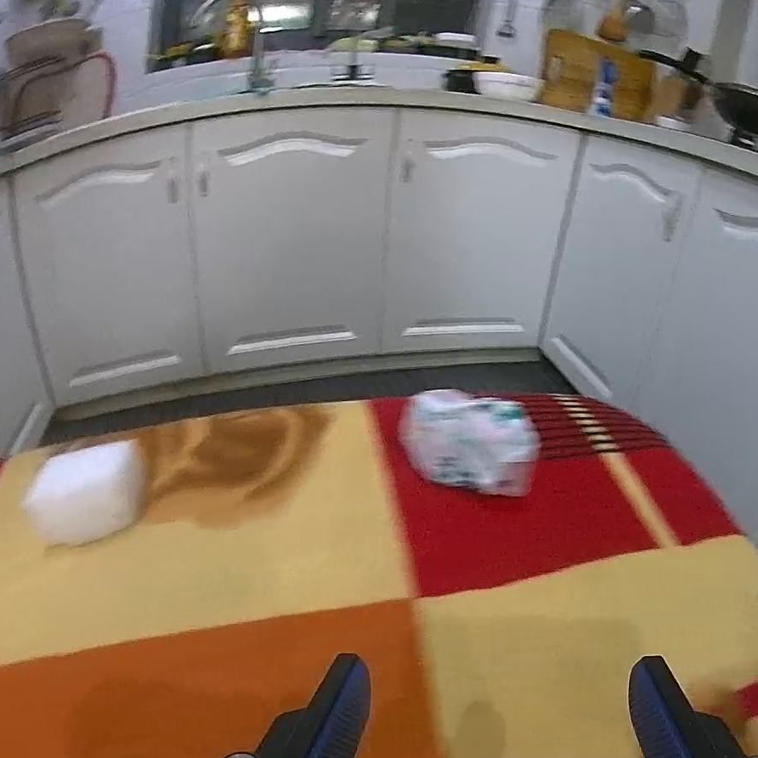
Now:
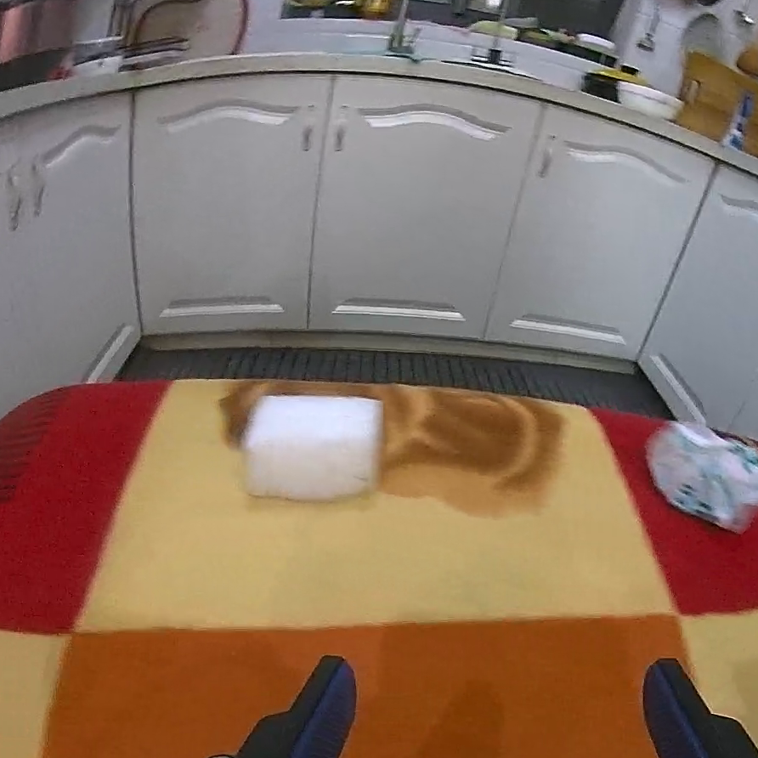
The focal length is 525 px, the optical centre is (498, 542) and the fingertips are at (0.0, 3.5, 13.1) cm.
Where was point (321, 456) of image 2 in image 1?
[83, 502]
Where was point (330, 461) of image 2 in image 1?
[90, 505]
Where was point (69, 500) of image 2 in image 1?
out of view
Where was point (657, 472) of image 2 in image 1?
[408, 449]
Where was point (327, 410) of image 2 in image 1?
[87, 460]
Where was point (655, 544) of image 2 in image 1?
[404, 525]
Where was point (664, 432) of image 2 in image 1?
[411, 407]
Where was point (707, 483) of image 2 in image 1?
[460, 449]
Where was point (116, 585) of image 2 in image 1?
out of view
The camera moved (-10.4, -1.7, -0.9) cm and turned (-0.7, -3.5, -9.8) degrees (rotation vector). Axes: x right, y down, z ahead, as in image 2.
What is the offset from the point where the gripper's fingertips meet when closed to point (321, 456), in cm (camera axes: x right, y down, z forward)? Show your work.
Same point in image 1: (83, 502)
Lens distortion: too large to triangulate
Depth by eye ≈ 20.8 cm
Right of the camera ≈ -7.4 cm
Down from the camera ≈ -3.6 cm
Offset = (right, down, depth) - fingertips = (-7.4, -3.6, 20.8) - (0.0, 3.5, 13.1) = (-7.4, -7.1, 7.7) cm
Is that point where the fingertips would close? no
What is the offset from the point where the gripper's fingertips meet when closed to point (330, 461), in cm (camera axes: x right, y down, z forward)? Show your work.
Same point in image 1: (90, 505)
Lens distortion: too large to triangulate
Depth by eye ≈ 21.1 cm
Right of the camera ≈ -7.0 cm
Down from the camera ≈ -3.4 cm
Offset = (right, down, depth) - fingertips = (-7.0, -3.4, 21.1) - (0.0, 3.5, 13.1) = (-7.0, -6.9, 8.0) cm
Is that point where the fingertips would close? no
